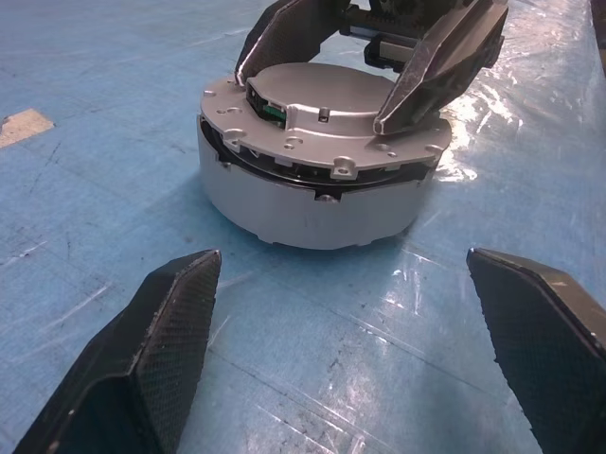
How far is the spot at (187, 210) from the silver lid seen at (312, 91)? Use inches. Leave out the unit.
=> 2.6
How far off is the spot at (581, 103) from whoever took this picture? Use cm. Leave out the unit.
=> 29.2
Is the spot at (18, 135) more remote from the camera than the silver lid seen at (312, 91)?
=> Yes.
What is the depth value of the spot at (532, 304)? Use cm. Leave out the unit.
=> 7.4
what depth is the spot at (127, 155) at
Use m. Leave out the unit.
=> 0.171
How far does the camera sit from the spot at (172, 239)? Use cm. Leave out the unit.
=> 13.7
